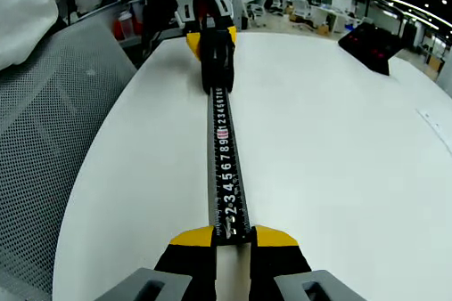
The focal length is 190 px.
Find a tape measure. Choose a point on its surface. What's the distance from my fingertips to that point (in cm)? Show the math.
Where the fingertips would meet: at (239, 219), depth ≈ 12.5 cm
Tape measure: at (233, 229), depth ≈ 11.0 cm
Forward = object depth − fingertip depth = 11.0 − 12.5 = -1.5 cm
Right of the fingertips ≈ -0.5 cm
Down from the fingertips ≈ 0.0 cm
Distance = √(forward² + right² + down²) = √((-1.5)² + (-0.5)² + 0.0²) = 1.6 cm
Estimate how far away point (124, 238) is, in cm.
11.2
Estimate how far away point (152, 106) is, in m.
0.24
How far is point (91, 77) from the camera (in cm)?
23.6
